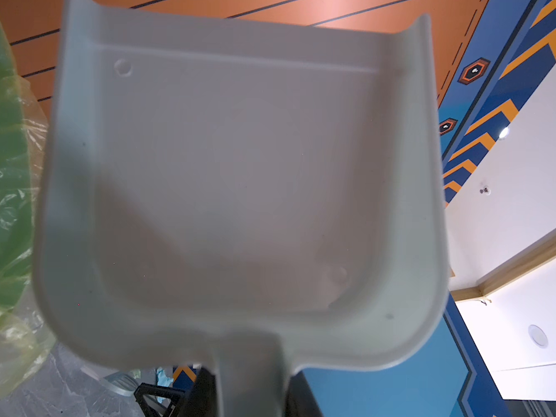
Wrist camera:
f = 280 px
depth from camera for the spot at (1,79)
156 mm
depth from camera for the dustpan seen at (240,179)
98 mm
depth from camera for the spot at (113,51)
96 mm
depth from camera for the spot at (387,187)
105 mm
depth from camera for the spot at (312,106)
104 mm
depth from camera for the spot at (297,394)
79 mm
